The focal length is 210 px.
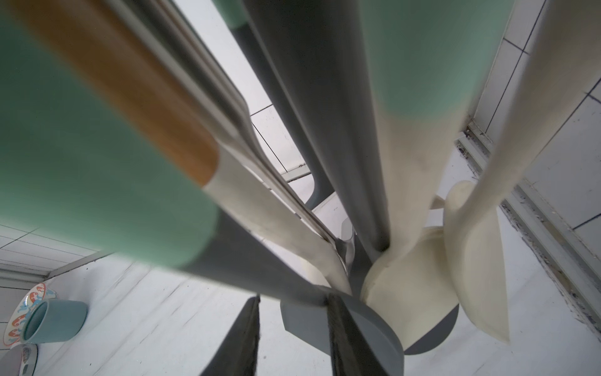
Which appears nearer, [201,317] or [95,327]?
[201,317]

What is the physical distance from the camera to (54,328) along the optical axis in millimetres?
427

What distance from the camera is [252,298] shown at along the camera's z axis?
8.9 centimetres

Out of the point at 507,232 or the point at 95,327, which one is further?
the point at 95,327

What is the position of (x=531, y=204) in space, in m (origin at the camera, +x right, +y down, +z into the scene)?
(0.326, 0.021, 0.285)

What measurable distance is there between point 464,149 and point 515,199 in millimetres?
91

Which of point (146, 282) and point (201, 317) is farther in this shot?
point (146, 282)

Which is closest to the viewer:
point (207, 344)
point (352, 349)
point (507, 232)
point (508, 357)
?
point (352, 349)

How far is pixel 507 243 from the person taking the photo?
0.788 feet

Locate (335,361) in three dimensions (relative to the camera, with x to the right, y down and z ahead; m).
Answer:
(0.016, 0.060, 0.078)

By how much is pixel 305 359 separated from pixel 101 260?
590 mm

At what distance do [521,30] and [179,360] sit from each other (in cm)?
61.9

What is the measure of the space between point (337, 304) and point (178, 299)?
0.414m

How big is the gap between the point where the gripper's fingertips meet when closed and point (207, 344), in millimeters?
326

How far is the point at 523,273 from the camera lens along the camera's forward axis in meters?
0.224

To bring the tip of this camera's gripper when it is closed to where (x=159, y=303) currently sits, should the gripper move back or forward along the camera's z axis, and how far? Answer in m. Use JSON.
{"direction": "forward", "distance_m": 0.313}

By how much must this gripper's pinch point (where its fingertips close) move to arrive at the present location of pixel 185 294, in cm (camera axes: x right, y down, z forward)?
(-20.1, 13.4, 29.8)

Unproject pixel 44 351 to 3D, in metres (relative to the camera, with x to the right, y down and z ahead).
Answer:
(-0.564, 0.349, 0.478)

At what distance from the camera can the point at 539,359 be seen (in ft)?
0.640

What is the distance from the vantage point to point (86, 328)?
0.457 meters

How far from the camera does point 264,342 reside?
0.979 ft

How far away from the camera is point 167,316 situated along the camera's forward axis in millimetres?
385

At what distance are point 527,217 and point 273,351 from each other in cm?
36.2

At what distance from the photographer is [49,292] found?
1.730ft

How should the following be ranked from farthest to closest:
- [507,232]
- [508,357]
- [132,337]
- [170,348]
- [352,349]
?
[132,337] > [170,348] > [507,232] > [508,357] > [352,349]

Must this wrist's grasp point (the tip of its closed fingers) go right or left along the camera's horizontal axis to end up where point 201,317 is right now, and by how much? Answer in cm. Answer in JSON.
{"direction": "left", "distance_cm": 15.5}
